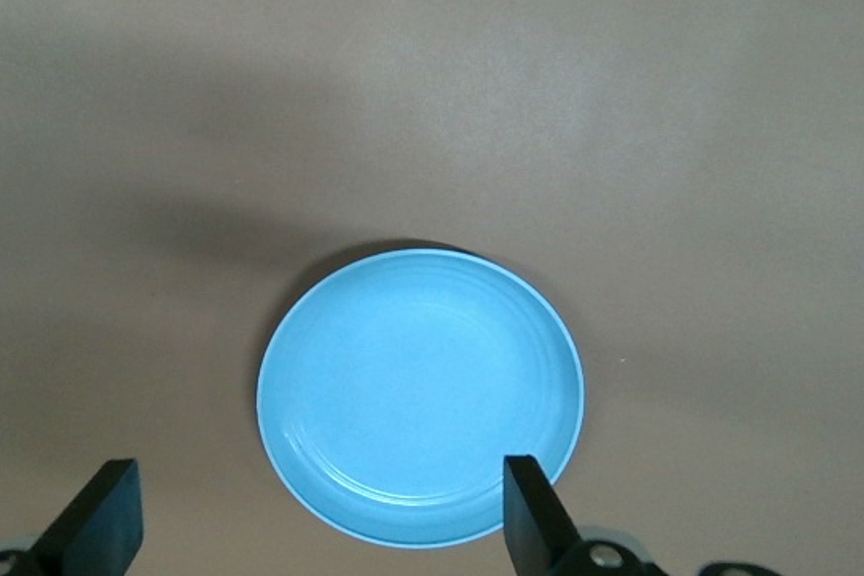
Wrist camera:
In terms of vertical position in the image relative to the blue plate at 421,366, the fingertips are further down.
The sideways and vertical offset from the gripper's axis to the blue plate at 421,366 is 4.9 centimetres right and 4.5 centimetres down.
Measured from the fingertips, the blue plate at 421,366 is 23.0 centimetres away.
